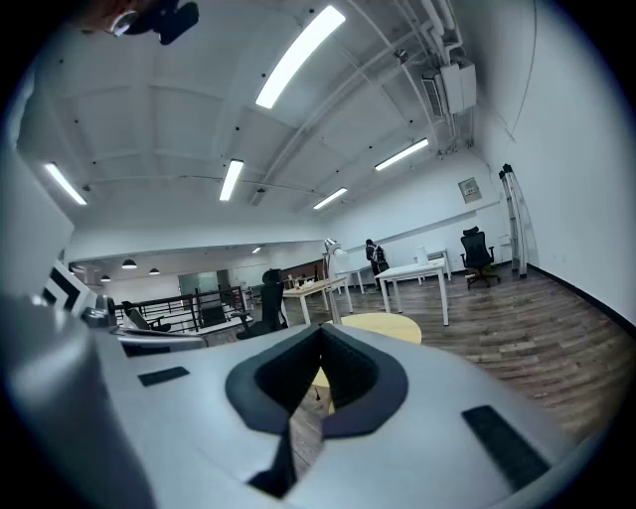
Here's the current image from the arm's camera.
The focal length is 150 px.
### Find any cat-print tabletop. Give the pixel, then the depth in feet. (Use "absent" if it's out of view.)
absent

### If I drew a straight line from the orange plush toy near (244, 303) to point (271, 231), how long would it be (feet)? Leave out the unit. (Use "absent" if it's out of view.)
absent

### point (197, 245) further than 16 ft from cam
No.

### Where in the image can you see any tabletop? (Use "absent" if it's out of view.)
(388, 325)

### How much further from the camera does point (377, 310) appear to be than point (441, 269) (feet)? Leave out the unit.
3.9

